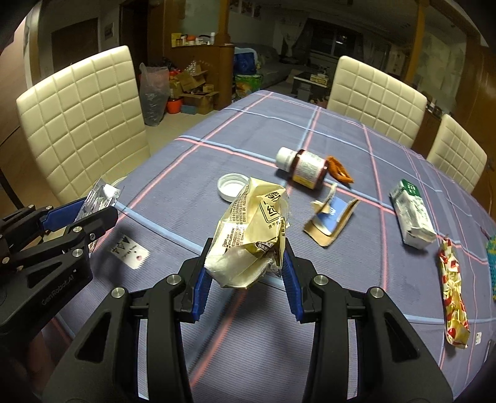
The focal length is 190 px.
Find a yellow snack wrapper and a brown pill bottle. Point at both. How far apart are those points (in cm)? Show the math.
Yellow snack wrapper: at (248, 242), depth ≈ 9.4 cm
Brown pill bottle: at (305, 167), depth ≈ 22.8 cm
Difference in the image plane ≈ 9.4 cm
Depth difference = 22.8 - 9.4 = 13.4 cm
Distance = √(difference in the image plane² + depth difference²) = √(9.4² + 13.4²) = 16.4 cm
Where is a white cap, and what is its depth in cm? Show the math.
Pixel: (285, 157)
Edge pixels: (280, 168), (289, 148)
Span in the image = √((289 - 280)² + (168 - 148)²) = 22 px
Physical span ≈ 2.9 cm
Depth = focal length · physical span / span in the image = 190 · 2.9 / 22 = 25.0 cm
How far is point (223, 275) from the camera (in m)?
0.09
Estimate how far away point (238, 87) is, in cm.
232.0
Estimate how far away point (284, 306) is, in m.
0.15
